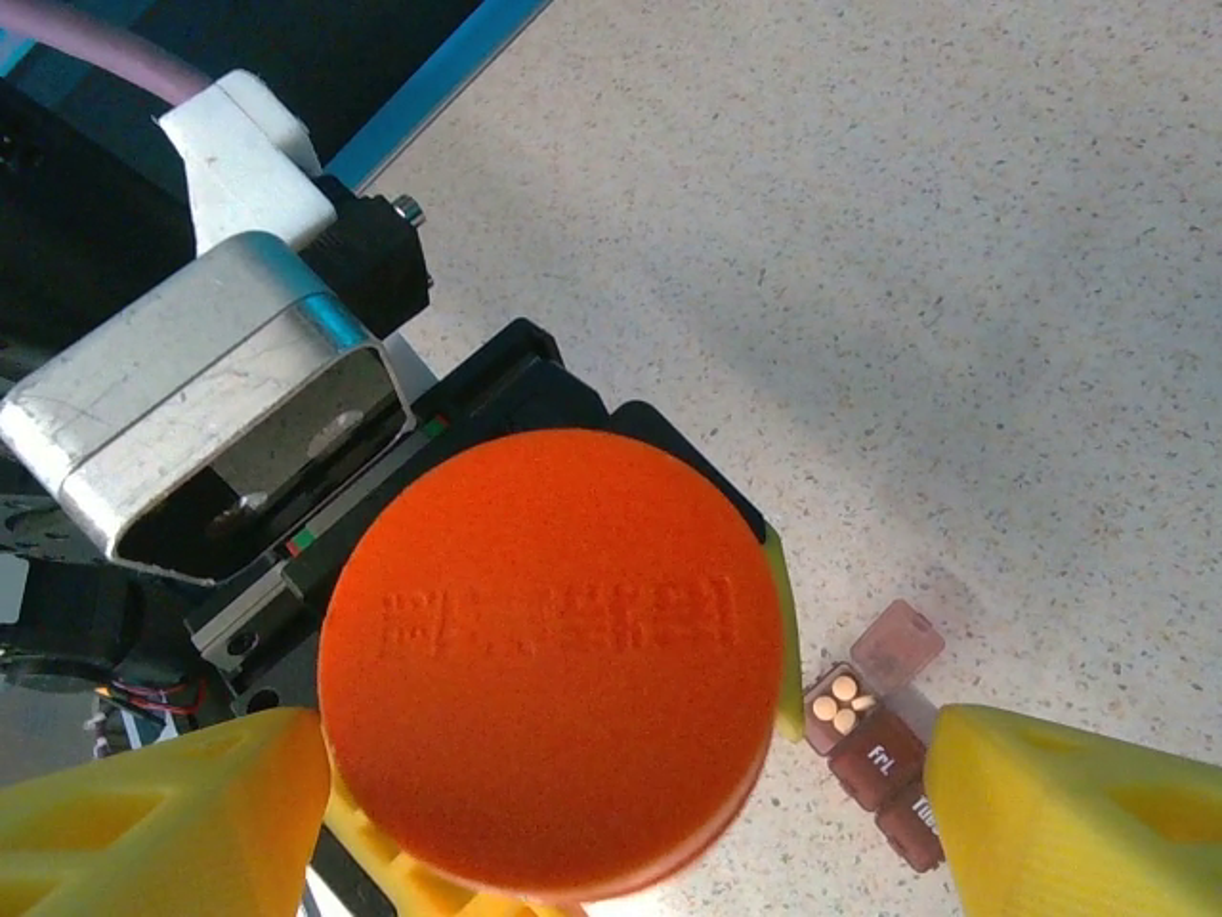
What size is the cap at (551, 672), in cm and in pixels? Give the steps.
True span: about 4.8 cm
Edge pixels: (395, 840), (721, 491)
Span in pixels = sqrt((721 - 395)^2 + (840 - 491)^2) = 478 px
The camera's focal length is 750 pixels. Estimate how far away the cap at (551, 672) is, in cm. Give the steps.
Depth = focal length * true span / span in pixels = 750 * 4.8 / 478 = 7.5 cm
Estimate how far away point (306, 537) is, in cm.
15.1
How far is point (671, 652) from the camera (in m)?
0.07
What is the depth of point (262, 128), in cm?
11.0
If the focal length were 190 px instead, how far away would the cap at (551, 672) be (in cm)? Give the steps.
Depth = focal length * true span / span in pixels = 190 * 4.8 / 478 = 1.9 cm
